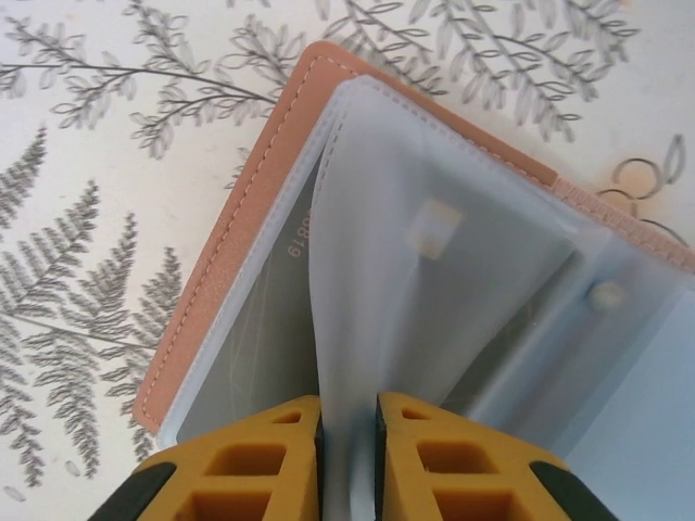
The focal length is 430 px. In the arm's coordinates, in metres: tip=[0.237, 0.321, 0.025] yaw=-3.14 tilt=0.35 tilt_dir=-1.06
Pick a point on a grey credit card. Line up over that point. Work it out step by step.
Grey credit card: pixel (267, 326)
Spot straight below the gripper: (351, 415)
Gap right in the picture ≈ -0.021 m
Gap up in the picture ≈ 0.018 m
Picture right, in the arm's axes = (cos(yaw), sin(yaw)) = (cos(-3.14), sin(-3.14)) = (-1.000, -0.002)
Picture up, in the arm's axes = (-sin(yaw), cos(yaw)) = (0.002, -1.000)
Move = gap right × picture right + gap up × picture up = -0.021 × (-1.000, -0.002) + 0.018 × (0.002, -1.000) = (0.021, -0.018) m
New position = tip + move = (0.237, 0.321) + (0.021, -0.018) = (0.258, 0.303) m
Length of the move = √(0.021² + (-0.018)²) = 0.028 m
Already lined up (within 0.02 m)? 0.028 ≥ 0.02, so no
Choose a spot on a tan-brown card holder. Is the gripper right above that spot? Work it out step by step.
Tan-brown card holder: pixel (232, 218)
Spot straight below the gripper: (351, 415)
Gap right in the picture ≈ -0.030 m
Gap up in the picture ≈ 0.042 m
Picture right, in the arm's axes = (cos(yaw), sin(yaw)) = (cos(-3.14), sin(-3.14)) = (-1.000, -0.002)
Picture up, in the arm's axes = (-sin(yaw), cos(yaw)) = (0.002, -1.000)
Move = gap right × picture right + gap up × picture up = -0.030 × (-1.000, -0.002) + 0.042 × (0.002, -1.000) = (0.030, -0.042) m
New position = tip + move = (0.237, 0.321) + (0.030, -0.042) = (0.267, 0.279) m
Length of the move = √(0.030² + (-0.042)²) = 0.052 m
Lined up (within 0.02 m)? 0.052 ≥ 0.02, so no
